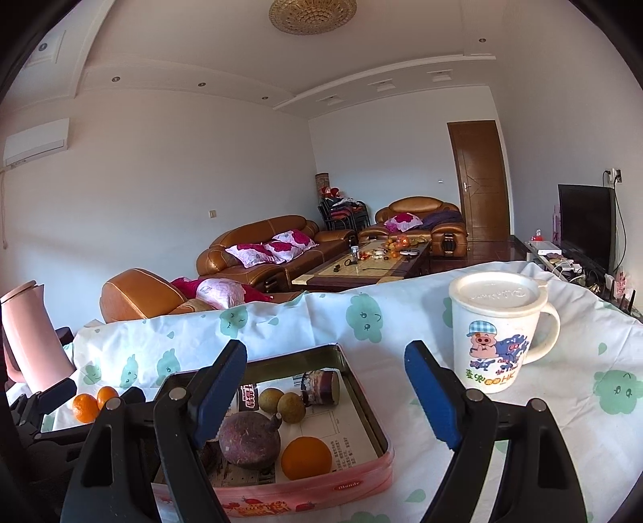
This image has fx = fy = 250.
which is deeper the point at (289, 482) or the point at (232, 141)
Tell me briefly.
The point at (232, 141).
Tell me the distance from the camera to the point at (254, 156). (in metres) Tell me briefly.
Looks like 3.26 m.
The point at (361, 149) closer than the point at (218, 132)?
No
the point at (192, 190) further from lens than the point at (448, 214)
No
